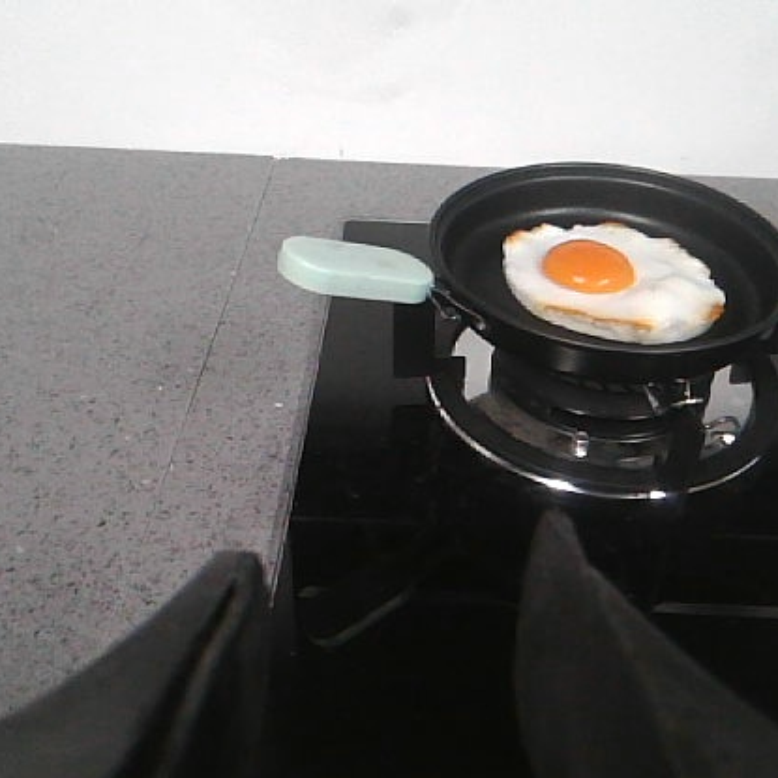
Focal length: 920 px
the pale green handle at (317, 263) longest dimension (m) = 0.062
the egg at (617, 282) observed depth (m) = 0.415
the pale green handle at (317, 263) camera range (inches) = 13.2
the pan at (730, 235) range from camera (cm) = 44.4
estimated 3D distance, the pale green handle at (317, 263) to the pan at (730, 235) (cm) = 21.8
